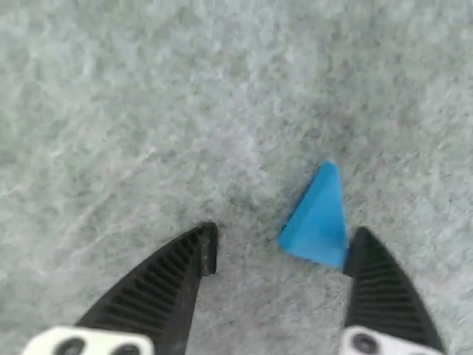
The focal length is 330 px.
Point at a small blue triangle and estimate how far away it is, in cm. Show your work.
Pixel: (314, 236)
Endpoints: (308, 259), (337, 167)
Span in pixels = sqrt((337 - 308)^2 + (259 - 167)^2) = 96 px
Actual span: about 3.7 cm
Distance = focal length * actual span / span in pixels = 330 * 3.7 / 96 = 12.7 cm
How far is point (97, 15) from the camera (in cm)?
8.8
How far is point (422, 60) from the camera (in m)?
0.124
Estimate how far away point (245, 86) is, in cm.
10.7
